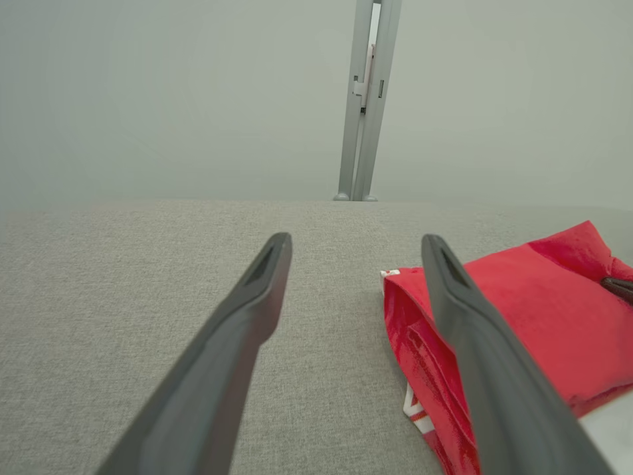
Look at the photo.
Between pixel (583, 303) and pixel (466, 236), the one more in the foreground is pixel (583, 303).
Comparing pixel (92, 400) and pixel (24, 182), the smaller distance from the camera belongs to pixel (92, 400).
Looking through the camera, pixel (559, 320) is about 209 millimeters away.
The photo places pixel (108, 194) at a depth of 728 millimeters.
The camera is separated from pixel (163, 125) by 668 millimeters.
The direct distance between pixel (108, 194) and pixel (92, 400) works out to 640 millimeters.
